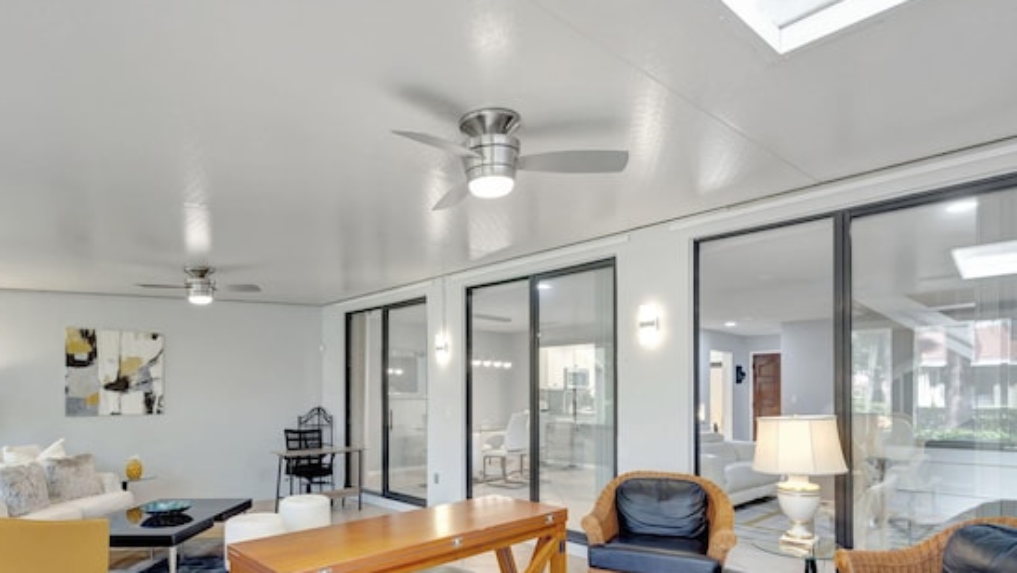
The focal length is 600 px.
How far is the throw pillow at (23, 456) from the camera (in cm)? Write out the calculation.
Edges: (1, 455), (40, 453)
Real span ≈ 36.8 cm
Span in the image = √((40 − 1)² + (455 − 453)²) = 39 px
Distance = focal length × real span ÷ span in the image = 600 × 36.8 ÷ 39 = 566.2 cm
